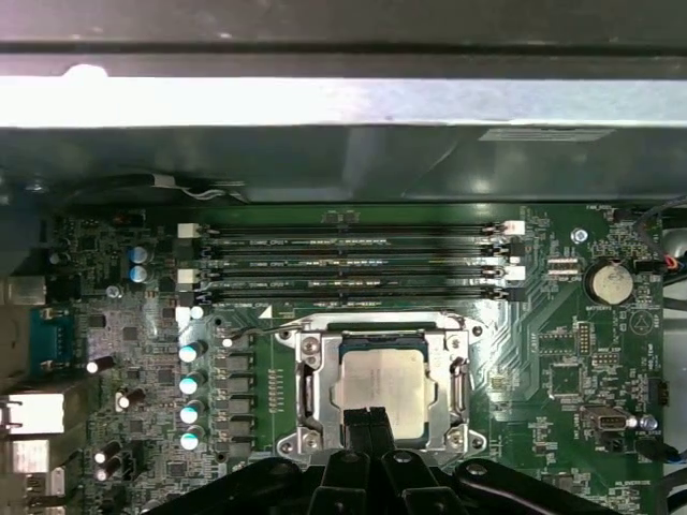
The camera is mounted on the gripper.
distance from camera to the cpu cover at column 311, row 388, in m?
0.202 meters
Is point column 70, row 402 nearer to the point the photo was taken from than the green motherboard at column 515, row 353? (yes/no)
yes
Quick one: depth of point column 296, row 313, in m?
0.207 meters
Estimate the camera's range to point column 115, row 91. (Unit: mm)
58 millimeters
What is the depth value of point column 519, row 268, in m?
0.192 meters
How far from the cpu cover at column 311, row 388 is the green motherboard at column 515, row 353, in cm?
10.2 centimeters
